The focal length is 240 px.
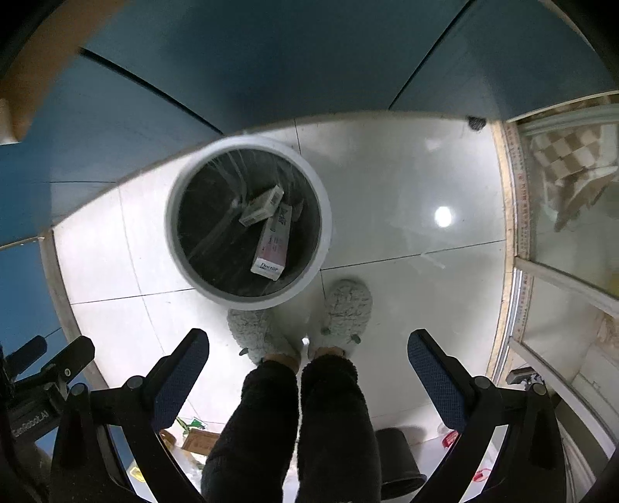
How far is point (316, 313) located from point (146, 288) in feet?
1.744

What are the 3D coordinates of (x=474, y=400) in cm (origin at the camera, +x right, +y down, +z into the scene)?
(5.9, 4.9, 5.9)

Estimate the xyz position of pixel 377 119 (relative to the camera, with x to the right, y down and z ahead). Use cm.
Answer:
(17.0, -35.2, 49.5)

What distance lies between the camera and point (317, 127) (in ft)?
1.668

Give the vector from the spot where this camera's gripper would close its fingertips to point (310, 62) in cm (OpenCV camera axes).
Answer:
(0.2, -27.3, 8.1)

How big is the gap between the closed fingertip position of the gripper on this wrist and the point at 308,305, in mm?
490

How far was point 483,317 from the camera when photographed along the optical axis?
0.608 meters

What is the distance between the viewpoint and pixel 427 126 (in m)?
0.489

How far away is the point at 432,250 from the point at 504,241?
0.278 m

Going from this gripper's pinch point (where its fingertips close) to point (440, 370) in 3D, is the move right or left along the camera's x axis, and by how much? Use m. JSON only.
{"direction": "right", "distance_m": 0.052}

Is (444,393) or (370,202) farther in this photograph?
(370,202)

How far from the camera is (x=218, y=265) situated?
1.285ft

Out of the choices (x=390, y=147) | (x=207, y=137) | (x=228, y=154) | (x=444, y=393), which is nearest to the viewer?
(x=444, y=393)

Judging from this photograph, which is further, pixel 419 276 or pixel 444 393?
pixel 419 276

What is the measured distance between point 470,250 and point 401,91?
0.471 meters

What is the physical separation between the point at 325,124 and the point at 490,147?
49.0 centimetres

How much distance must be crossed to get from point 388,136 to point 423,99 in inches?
6.90

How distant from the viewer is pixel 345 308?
55.5 centimetres

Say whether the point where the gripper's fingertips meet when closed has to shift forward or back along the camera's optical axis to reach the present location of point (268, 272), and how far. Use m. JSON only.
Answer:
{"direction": "forward", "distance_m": 0.241}

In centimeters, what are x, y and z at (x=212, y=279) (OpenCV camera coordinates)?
(-15.3, 2.8, 36.4)

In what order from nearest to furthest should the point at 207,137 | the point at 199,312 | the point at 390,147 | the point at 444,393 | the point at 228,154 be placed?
the point at 444,393
the point at 228,154
the point at 207,137
the point at 390,147
the point at 199,312

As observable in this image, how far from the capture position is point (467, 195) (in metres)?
0.526

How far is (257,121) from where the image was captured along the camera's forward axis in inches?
15.33

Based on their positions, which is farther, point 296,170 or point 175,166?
point 175,166

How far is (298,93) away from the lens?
0.298 meters

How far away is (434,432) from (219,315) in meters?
1.010

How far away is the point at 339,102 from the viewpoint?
0.353m
